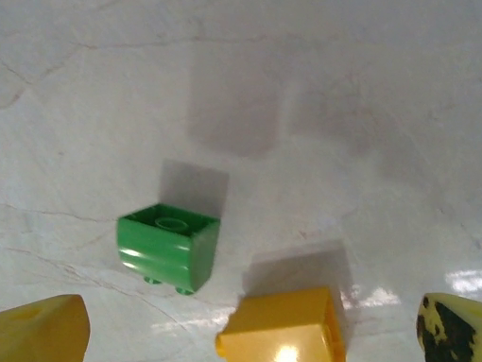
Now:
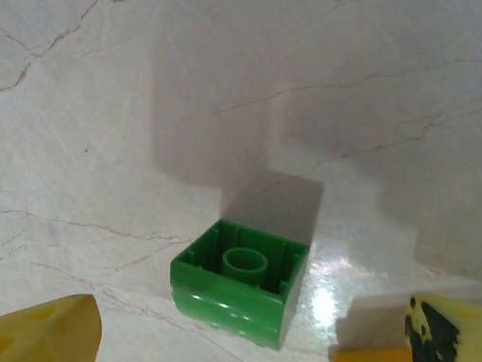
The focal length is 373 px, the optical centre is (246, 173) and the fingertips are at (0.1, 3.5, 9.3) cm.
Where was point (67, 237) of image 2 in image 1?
[39, 224]
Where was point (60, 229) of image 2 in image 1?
[33, 217]
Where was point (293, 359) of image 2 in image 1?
[211, 311]
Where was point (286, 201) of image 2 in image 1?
[204, 187]
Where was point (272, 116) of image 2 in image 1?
[195, 128]
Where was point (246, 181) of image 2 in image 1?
[176, 174]
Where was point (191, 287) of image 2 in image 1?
[134, 244]
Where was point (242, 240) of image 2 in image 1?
[172, 214]
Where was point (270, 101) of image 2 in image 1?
[193, 118]
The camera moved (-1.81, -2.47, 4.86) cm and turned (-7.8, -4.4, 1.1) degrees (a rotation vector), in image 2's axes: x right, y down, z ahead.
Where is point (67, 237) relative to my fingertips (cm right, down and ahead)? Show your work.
Match in image 1: (39, 224)
Lens distortion: small
Without the rotation = (39, 224) rotated by (7.8, 4.4, -1.1) degrees = (77, 175)
Shift in y = 175 - 237 = -62 px
Pixels from centre = 175 - 173 = 2 px
Depth = (focal length * move down - pixels from centre * move ahead) / shift = (373 * (-2.47) - 2 * 4.86) / (-62) = (-921.31 - 9.72) / (-62) = -931.03 / (-62) = 15.0 cm
Right of the camera = (x - centre x) * depth / focal length = (67 - 246) * 15.0 / 373 = -7.2 cm
Down from the camera = (y - centre y) * depth / focal length = (237 - 173) * 15.0 / 373 = 2.6 cm
From the fingertips = (right, down, depth) - fingertips = (-7.2, 2.6, 15.0) - (0.1, 3.5, 9.3) = (-7.3, -0.9, 5.7) cm
Between the fingers? no
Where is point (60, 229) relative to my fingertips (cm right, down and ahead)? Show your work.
Match in image 1: (33, 217)
Lens distortion: small
Without the rotation = (33, 217) rotated by (7.8, 4.4, -1.1) degrees = (71, 169)
Shift in y = 169 - 229 = -60 px
Pixels from centre = 169 - 173 = -4 px
Depth = (focal length * move down - pixels from centre * move ahead) / shift = (373 * (-2.47) - (-4) * 4.86) / (-60) = (-921.31 - (-19.44)) / (-60) = -901.87 / (-60) = 15.0 cm
Right of the camera = (x - centre x) * depth / focal length = (60 - 246) * 15.0 / 373 = -7.5 cm
Down from the camera = (y - centre y) * depth / focal length = (229 - 173) * 15.0 / 373 = 2.3 cm
From the fingertips = (right, down, depth) - fingertips = (-7.5, 2.3, 15.0) - (0.1, 3.5, 9.3) = (-7.6, -1.2, 5.7) cm
Between the fingers? no
